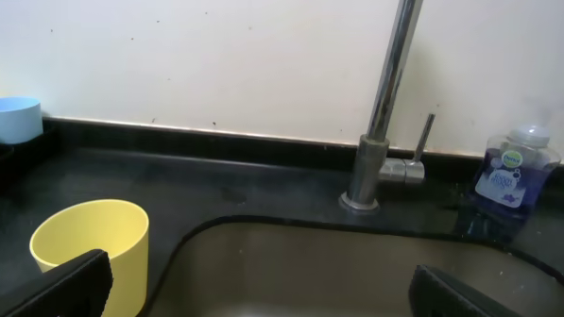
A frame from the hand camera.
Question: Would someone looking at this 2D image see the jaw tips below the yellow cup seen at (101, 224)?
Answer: Yes.

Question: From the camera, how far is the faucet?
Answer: Along the camera's viewing axis, the faucet is 38.9 cm out.

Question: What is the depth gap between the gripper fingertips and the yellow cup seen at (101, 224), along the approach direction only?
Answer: Measured along the approach axis, the fingertips are short of the yellow cup seen at (101, 224) by 13.4 cm.

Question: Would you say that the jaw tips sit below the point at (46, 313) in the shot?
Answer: No.

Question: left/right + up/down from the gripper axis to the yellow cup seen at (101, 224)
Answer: Aligning the claw with the yellow cup seen at (101, 224) in the gripper's own frame takes 13.7 cm left and 9.1 cm down.

